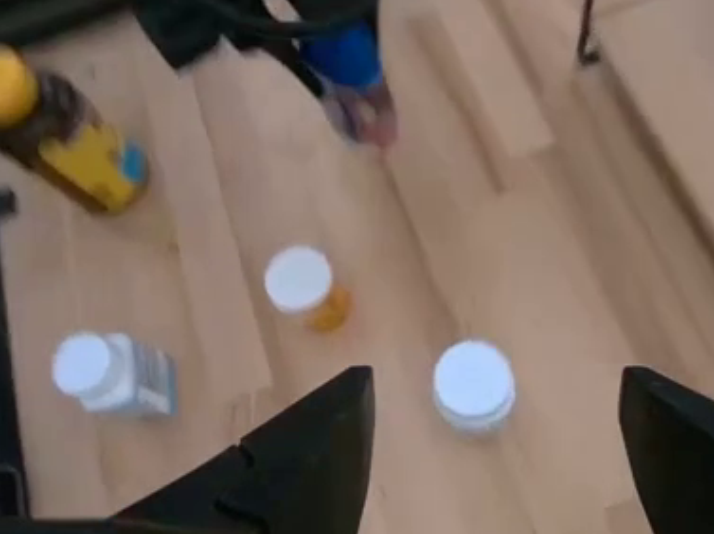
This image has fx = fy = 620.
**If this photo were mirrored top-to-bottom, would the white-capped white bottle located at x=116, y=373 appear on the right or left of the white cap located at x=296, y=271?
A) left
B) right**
A) left

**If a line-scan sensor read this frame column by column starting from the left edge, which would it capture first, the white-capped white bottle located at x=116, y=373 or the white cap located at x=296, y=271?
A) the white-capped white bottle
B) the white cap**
A) the white-capped white bottle

